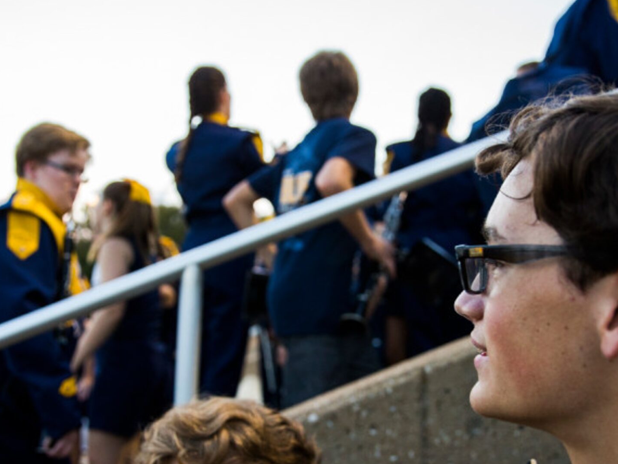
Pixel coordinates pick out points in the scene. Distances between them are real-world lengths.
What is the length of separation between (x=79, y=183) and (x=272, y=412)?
180cm

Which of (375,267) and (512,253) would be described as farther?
(375,267)

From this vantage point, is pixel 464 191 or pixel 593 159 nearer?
pixel 593 159

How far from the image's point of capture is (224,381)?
4.09 meters

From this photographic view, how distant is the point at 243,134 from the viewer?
4399 millimetres

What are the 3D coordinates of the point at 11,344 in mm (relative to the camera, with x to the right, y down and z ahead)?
(-998, 382, 3062)

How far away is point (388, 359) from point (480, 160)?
9.04 ft

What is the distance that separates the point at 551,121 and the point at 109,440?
126 inches

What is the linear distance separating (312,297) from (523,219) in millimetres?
2400

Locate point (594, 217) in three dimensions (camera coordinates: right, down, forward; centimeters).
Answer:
(36, -2, 110)

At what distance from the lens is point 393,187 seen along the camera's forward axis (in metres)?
3.04

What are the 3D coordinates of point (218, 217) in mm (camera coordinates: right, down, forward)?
(-434, -66, 4329)

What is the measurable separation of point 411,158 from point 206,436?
2509 millimetres

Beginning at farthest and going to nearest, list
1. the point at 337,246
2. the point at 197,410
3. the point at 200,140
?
the point at 200,140, the point at 337,246, the point at 197,410

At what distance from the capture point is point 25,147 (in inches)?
147

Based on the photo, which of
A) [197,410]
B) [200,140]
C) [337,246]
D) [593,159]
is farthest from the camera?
[200,140]

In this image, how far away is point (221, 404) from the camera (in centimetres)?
232

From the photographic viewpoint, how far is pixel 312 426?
291cm

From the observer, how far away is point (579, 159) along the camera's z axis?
111 centimetres

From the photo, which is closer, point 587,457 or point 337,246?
point 587,457

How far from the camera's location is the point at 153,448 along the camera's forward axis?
7.42 ft

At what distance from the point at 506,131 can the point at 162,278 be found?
5.92ft

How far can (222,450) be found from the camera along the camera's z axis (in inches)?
86.4
